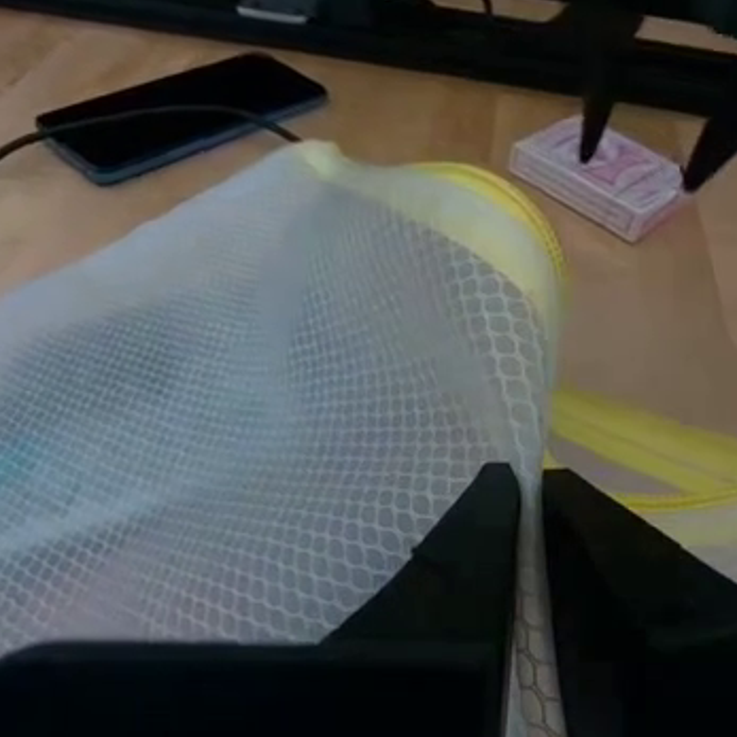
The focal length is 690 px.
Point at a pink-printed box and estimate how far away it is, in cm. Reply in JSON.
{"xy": [623, 187], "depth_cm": 39.1}
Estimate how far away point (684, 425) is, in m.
0.302
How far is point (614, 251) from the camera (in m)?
0.383
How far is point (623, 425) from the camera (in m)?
0.295
